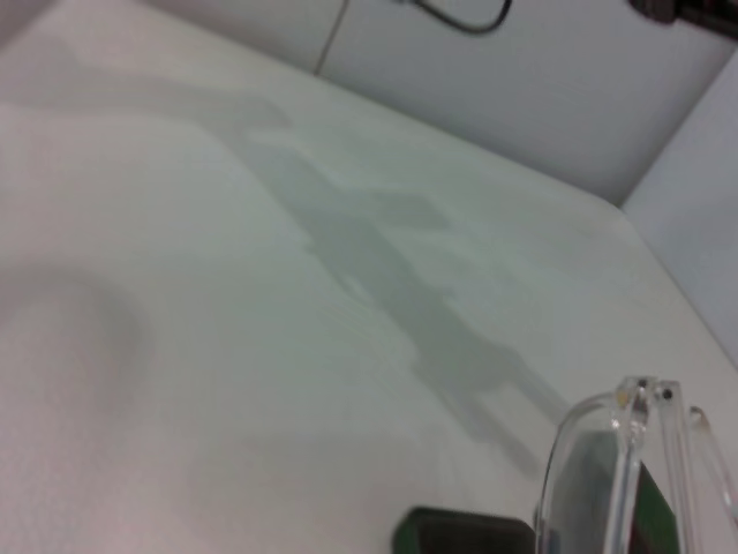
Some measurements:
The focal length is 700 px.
For the spot at pixel column 631, row 91 and the case seen at column 461, row 537, whose distance to the camera is larger?
=> spot at pixel column 631, row 91
If I'm looking through this camera, how far away is the spot at pixel column 63, row 173 (centimetres)? Digits only.
=> 39.3
Roughly how much farther back than the spot at pixel column 271, row 390 is the spot at pixel column 560, row 136 (centimetres)? Digits only.
=> 42.5
